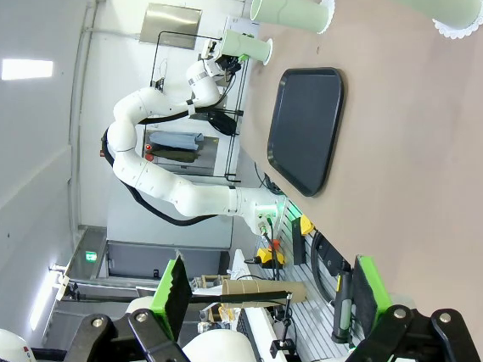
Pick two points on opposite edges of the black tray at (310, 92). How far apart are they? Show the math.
Actual span ≈ 26.3 cm
Opposite edges: (292, 183), (316, 68)
Span in the image = sqrt((316 - 292)^2 + (183 - 68)^2) = 117 px
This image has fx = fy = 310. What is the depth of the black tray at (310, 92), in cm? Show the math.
Depth = focal length * actual span / span in the image = 310 * 26.3 / 117 = 69.7 cm
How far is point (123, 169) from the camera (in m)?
0.957
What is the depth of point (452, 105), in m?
0.308
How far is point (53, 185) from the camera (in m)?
3.000
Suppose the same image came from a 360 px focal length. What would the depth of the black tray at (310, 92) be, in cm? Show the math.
Depth = focal length * actual span / span in the image = 360 * 26.3 / 117 = 80.9 cm
